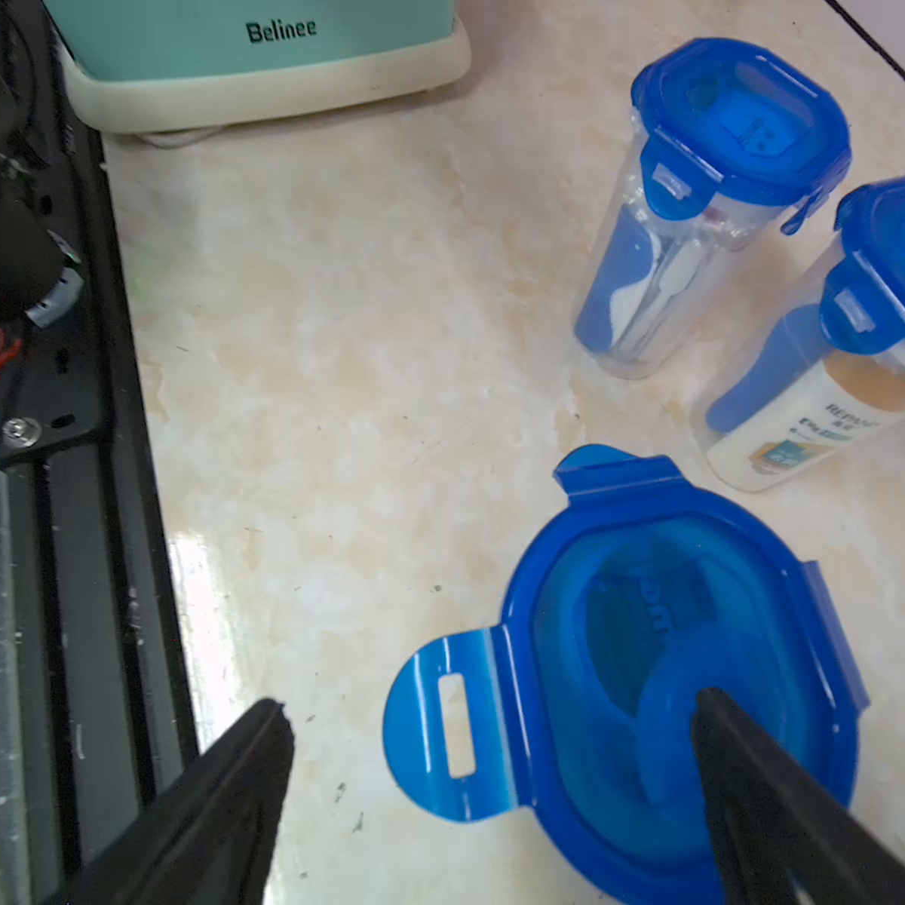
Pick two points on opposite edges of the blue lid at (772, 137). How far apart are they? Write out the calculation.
True size ≈ 8.6 cm
Endpoints: (642, 122), (849, 146)
Apparent size = √((849 − 642)² + (146 − 122)²) = 208 px
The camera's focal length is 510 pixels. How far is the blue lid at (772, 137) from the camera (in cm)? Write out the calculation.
Distance from the camera = focal length × true size / apparent size = 510 × 8.6 / 208 = 21.1 cm
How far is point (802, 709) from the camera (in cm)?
11.9
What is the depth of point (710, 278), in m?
0.25
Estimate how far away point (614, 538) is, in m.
0.13
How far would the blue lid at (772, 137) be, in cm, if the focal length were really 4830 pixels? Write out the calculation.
Distance from the camera = focal length × true size / apparent size = 4830 × 8.6 / 208 = 199.7 cm
